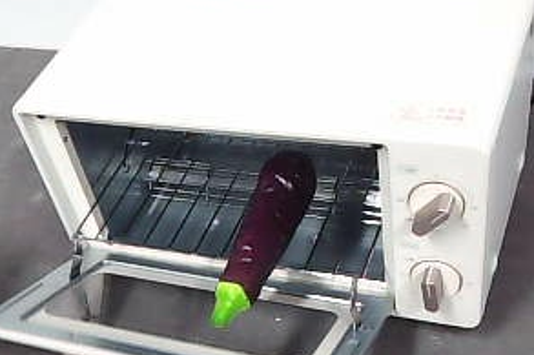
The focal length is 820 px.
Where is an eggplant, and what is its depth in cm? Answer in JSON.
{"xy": [263, 232], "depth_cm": 60.8}
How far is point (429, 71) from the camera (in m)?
0.561
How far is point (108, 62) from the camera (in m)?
0.651
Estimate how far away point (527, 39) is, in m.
0.582
